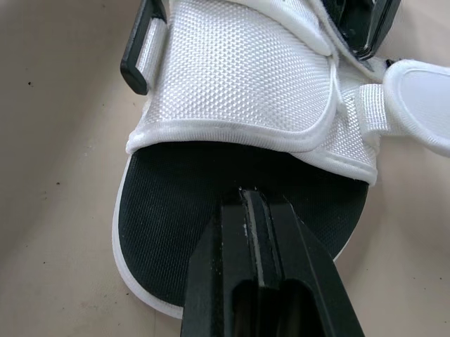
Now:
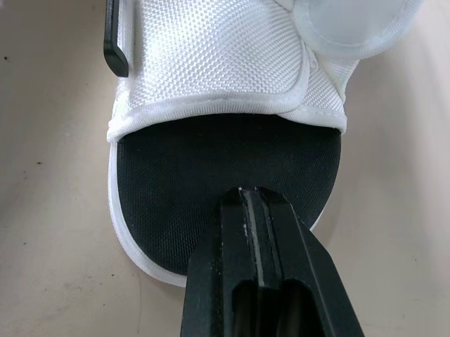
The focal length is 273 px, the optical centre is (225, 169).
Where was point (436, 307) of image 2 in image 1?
out of view
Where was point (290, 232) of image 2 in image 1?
on the gripper
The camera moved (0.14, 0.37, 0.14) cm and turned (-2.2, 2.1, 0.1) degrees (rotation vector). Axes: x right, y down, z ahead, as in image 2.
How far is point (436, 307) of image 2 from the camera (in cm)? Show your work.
In image 1: out of view, so can't triangulate
Depth ≈ 13.6 cm
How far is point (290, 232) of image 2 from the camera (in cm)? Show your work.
In image 1: it moves with the camera, so can't triangulate
Depth ≈ 6.5 cm
